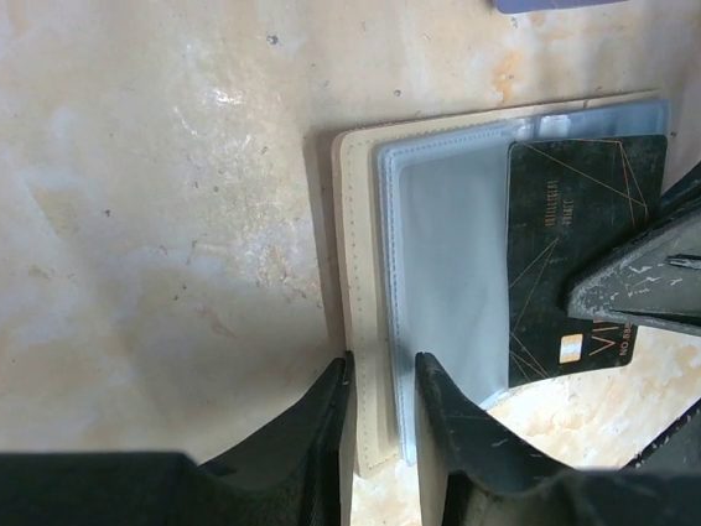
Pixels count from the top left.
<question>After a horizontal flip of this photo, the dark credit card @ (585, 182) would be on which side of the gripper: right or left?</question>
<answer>left</answer>
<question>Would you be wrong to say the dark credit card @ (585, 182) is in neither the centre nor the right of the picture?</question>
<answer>yes</answer>
